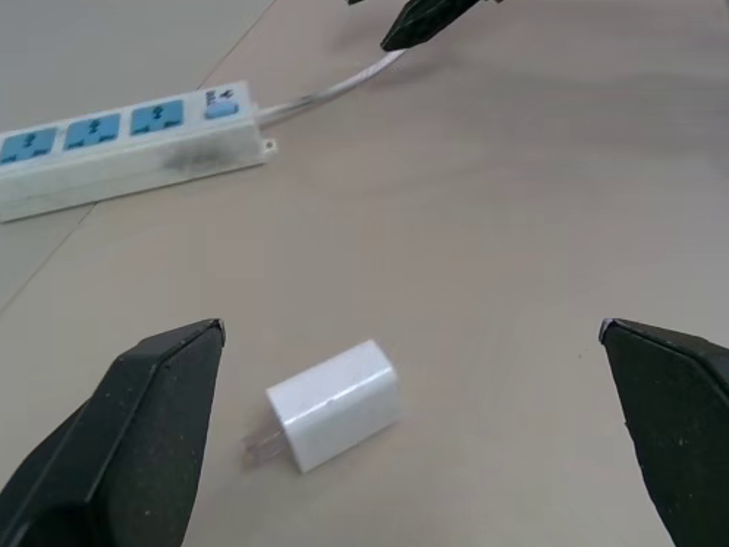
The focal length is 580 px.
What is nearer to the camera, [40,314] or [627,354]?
[627,354]

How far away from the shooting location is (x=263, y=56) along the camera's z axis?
0.466m

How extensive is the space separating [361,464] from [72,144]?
10.30 inches

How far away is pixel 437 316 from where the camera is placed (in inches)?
10.71

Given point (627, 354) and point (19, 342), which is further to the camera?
point (19, 342)

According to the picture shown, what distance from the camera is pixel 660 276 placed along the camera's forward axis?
28.0cm

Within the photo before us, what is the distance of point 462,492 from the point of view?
21.4 centimetres

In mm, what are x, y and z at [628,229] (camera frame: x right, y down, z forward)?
(136, -23, 302)

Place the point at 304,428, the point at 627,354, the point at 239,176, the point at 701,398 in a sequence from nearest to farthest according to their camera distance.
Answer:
the point at 701,398 < the point at 627,354 < the point at 304,428 < the point at 239,176

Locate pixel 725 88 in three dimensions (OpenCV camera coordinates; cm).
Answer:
(23.3, -12.0, 38.0)

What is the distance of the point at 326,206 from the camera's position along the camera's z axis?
0.335 m

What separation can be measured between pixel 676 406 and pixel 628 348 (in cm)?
1.6

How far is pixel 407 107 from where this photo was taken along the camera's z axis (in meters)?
0.393

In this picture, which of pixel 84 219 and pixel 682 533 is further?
pixel 84 219

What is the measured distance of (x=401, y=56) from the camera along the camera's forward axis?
43.8 centimetres

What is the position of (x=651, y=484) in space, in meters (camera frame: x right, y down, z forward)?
(0.043, 0.032, 0.086)

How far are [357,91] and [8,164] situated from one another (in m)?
0.227

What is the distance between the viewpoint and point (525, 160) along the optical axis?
1.139ft

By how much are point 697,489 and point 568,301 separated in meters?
0.206

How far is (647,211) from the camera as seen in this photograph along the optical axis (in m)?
0.310

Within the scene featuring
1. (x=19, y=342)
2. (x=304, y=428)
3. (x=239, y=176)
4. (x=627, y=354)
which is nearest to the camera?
(x=627, y=354)

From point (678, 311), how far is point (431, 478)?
14.0 cm

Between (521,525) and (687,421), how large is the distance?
0.477 feet
